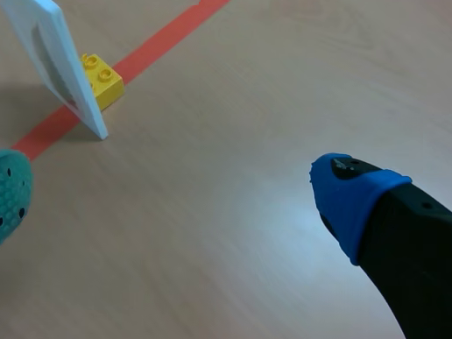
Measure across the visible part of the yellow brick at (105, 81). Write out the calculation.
True size ≈ 3.5 cm
Opposite edges: (94, 54), (113, 101)
Size in the image = √((113 - 94)² + (101 - 54)²) = 51 px
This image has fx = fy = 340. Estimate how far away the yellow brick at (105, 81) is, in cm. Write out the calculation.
Depth = focal length × true size / size in the image = 340 × 3.5 / 51 = 23.3 cm
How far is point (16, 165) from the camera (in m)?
0.101
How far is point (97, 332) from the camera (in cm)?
20.0
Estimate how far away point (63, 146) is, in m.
0.244
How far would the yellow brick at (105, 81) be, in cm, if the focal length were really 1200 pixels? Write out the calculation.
Depth = focal length × true size / size in the image = 1200 × 3.5 / 51 = 82.4 cm
